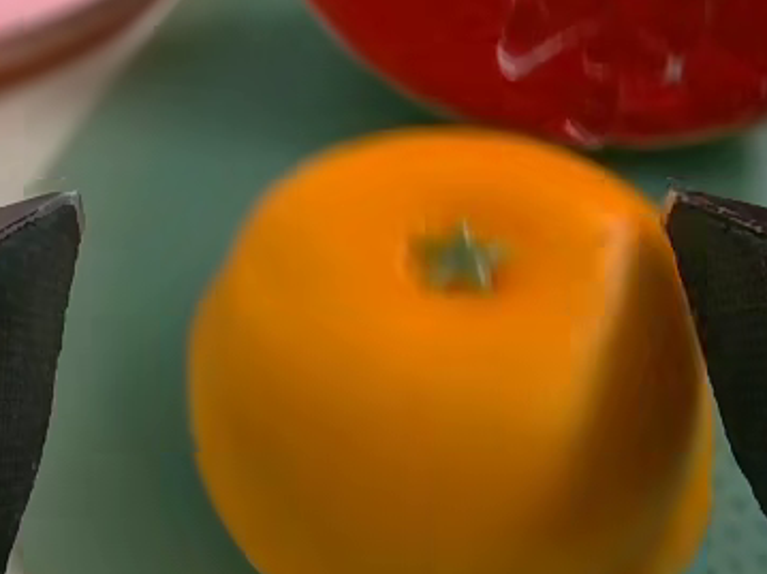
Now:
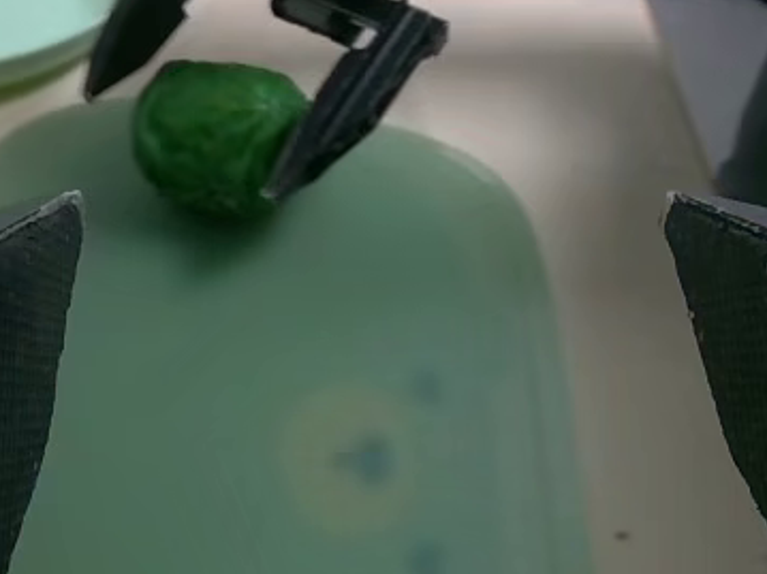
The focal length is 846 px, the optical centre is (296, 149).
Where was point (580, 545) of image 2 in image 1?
out of view
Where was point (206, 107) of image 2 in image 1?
out of view
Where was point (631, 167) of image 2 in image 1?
out of view
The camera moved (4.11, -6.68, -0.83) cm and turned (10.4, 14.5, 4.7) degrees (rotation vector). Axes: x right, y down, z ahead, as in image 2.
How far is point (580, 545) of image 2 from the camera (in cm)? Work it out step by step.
Same point in image 1: out of view, so can't triangulate
Depth ≈ 21.3 cm
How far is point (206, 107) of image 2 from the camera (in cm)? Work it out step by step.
Same point in image 1: out of view, so can't triangulate
Depth ≈ 26.7 cm
